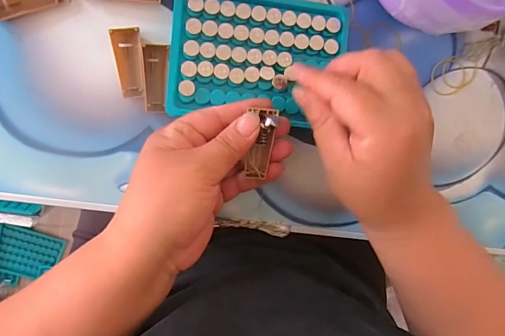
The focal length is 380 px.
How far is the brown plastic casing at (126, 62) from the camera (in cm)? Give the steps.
Edges: (124, 27), (134, 98)
True size ≈ 5.2 cm
Apparent size = √((134 - 124)² + (98 - 27)²) = 72 px
Depth = focal length × true size / apparent size = 380 × 5.2 / 72 = 27.4 cm
